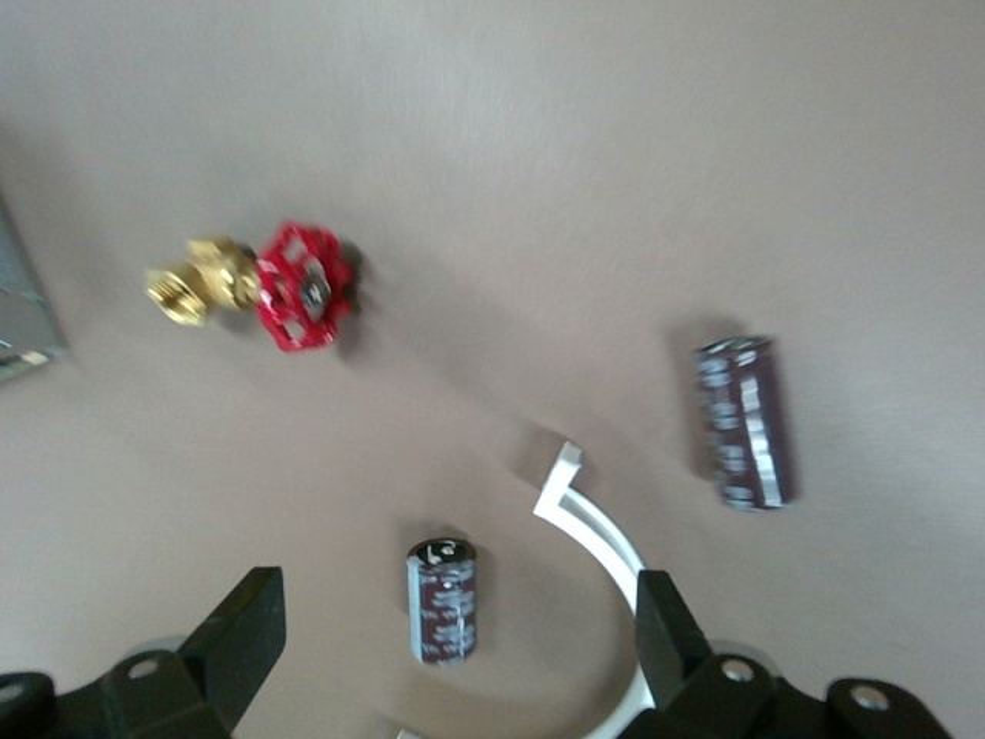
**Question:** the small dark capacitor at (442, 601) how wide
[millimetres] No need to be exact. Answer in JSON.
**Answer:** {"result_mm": 29}

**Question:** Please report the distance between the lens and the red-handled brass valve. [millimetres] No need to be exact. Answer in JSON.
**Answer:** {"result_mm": 223}

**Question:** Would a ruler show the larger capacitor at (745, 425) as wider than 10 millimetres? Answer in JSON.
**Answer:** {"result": true}

